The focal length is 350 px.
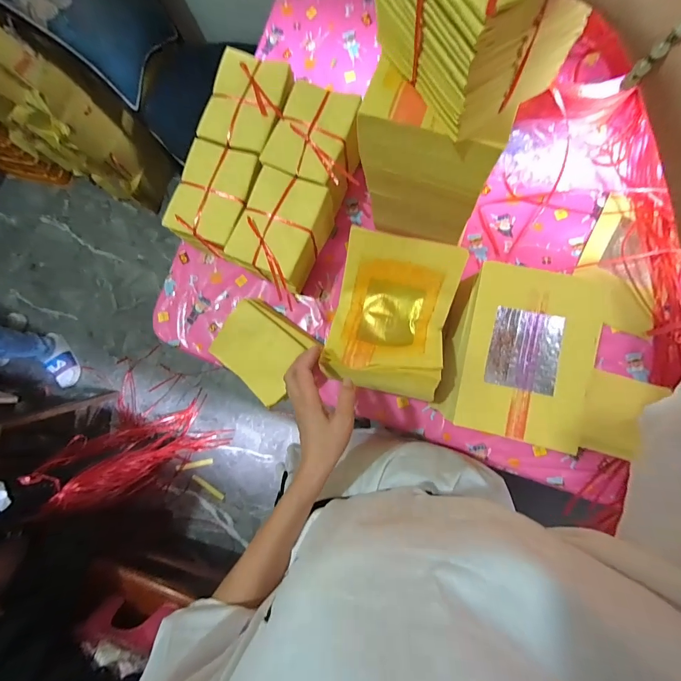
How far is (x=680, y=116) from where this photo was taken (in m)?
0.208

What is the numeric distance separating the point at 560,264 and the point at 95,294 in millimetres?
1667

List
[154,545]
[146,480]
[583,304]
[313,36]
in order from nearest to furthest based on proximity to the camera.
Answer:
[583,304] → [313,36] → [146,480] → [154,545]

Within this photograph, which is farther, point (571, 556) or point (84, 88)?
point (84, 88)

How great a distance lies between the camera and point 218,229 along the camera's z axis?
58.2 centimetres

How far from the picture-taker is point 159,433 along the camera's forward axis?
139.0cm

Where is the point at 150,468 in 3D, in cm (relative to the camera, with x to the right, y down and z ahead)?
(-66.5, 44.7, 122.0)

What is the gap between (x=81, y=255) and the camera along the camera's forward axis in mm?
1487

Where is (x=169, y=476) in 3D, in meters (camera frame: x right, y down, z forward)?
(-0.687, 0.547, 1.399)

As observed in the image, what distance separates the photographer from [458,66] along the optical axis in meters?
0.294

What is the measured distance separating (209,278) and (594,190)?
0.748m

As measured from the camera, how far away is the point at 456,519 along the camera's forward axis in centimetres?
26.8

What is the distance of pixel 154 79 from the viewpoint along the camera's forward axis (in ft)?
3.518

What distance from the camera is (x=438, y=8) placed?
277 millimetres

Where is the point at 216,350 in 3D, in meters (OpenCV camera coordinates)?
(-0.214, 0.018, 0.600)

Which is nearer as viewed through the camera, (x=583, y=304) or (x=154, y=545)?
(x=583, y=304)

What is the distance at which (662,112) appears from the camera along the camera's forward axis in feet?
0.710

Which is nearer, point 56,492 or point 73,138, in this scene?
point 56,492

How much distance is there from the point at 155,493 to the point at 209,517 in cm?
25.4

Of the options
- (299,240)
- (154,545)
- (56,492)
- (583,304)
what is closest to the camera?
(583,304)

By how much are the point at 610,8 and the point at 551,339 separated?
1.129 ft

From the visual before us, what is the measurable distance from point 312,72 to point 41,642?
133.4 cm

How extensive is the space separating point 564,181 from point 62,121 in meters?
1.340
